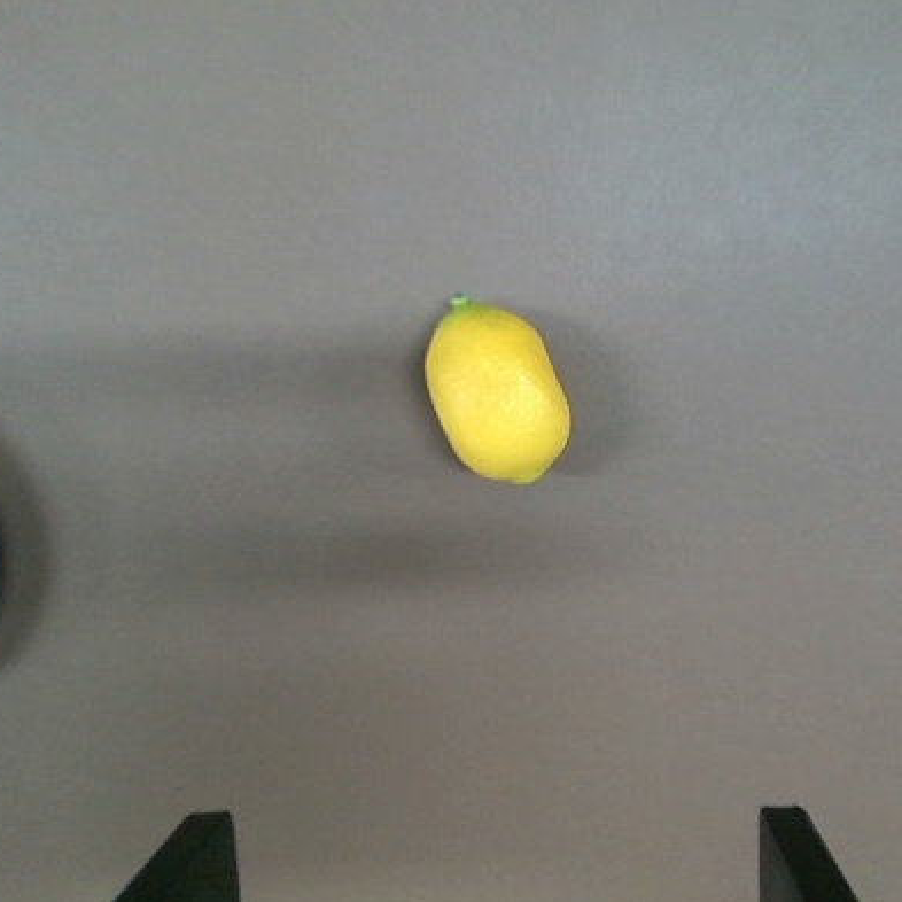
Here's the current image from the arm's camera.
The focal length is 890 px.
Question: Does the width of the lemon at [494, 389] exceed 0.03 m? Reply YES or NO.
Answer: YES

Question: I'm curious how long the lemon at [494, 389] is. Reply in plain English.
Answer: 0.095 m, roughly.

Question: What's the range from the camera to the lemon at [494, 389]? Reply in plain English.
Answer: Roughly 0.406 m from the viewpoint.

